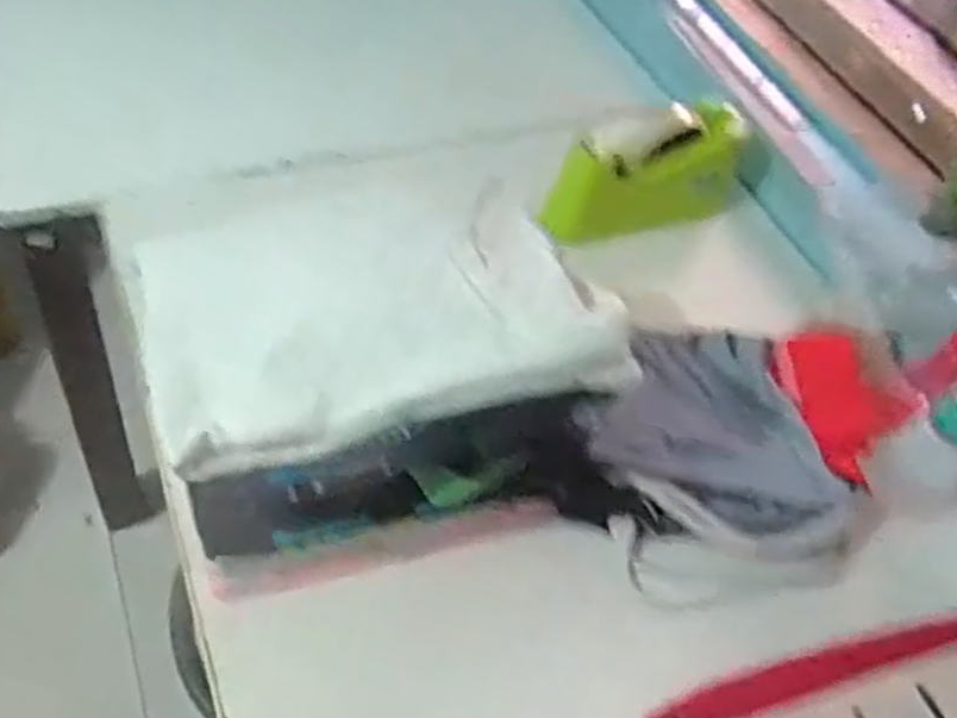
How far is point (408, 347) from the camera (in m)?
0.535
